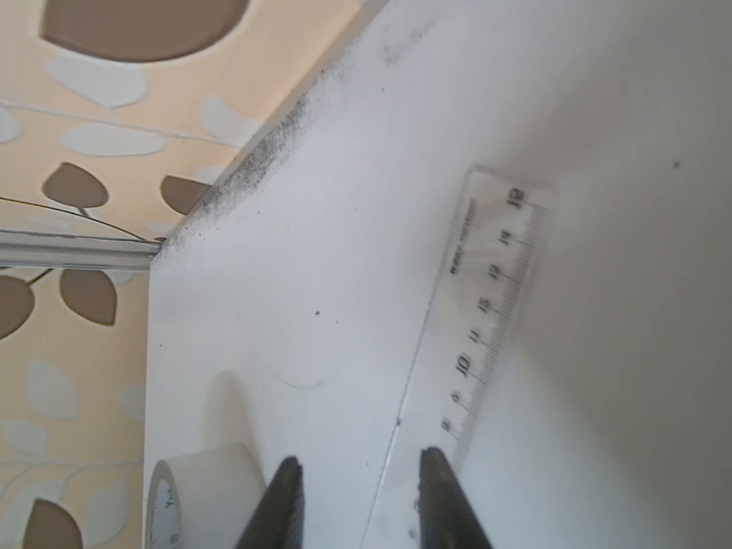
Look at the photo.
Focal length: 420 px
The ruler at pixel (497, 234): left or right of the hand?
Right
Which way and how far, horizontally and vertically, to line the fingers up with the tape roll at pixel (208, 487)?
3.1 inches left and 4.7 inches down
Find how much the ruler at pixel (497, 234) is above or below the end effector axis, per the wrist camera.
1.3 inches up
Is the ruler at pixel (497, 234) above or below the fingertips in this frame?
Above
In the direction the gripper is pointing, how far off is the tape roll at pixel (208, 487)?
Roughly 3.1 inches
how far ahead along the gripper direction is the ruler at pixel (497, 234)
Roughly 2.0 inches
